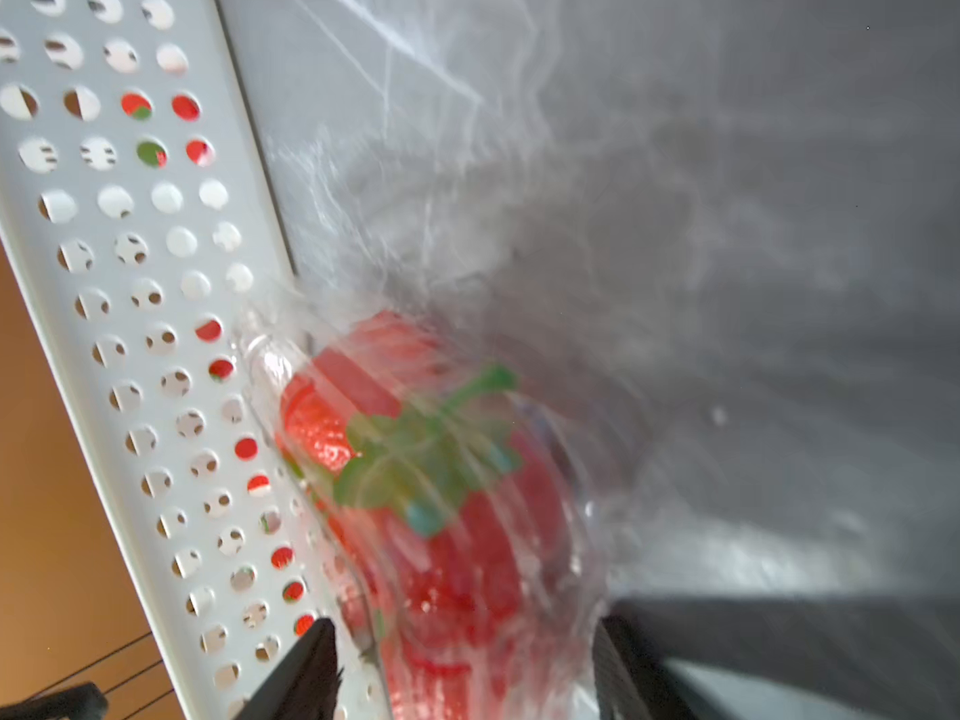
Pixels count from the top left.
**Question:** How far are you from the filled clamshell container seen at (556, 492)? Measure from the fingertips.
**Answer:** roughly 3.5 centimeters

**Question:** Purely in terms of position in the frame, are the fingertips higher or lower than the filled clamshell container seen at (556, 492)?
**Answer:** lower

